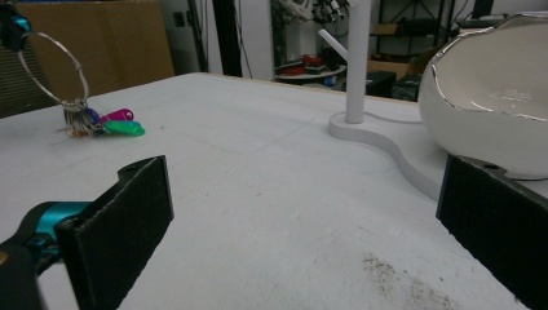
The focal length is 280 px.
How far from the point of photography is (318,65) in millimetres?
3143

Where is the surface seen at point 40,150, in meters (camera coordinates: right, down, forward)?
(-0.296, -0.005, 0.354)

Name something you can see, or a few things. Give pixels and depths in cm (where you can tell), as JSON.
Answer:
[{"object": "ring", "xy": [54, 69]}, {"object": "white glazed bowl", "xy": [496, 102], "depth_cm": 23.8}, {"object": "tags", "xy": [106, 123], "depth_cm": 37.4}, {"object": "white post stand", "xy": [357, 61], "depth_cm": 29.2}]

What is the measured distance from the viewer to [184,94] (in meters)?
0.542

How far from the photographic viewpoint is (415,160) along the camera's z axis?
0.768 ft

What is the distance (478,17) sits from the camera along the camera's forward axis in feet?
4.733

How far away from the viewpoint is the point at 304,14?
2734 mm

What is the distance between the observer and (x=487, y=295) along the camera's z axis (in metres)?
0.139

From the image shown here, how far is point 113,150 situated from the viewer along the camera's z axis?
1.103 ft

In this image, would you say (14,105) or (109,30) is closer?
(109,30)

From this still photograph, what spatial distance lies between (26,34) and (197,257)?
34.5 centimetres

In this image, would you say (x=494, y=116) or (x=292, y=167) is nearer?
(x=494, y=116)

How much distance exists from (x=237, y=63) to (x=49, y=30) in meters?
1.008

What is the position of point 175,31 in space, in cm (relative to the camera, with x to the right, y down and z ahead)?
(-78.7, -98.3, 223.3)

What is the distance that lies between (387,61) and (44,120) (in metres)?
2.903

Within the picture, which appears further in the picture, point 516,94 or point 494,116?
point 516,94

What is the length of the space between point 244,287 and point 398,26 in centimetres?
306.3

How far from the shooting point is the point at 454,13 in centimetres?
257.7
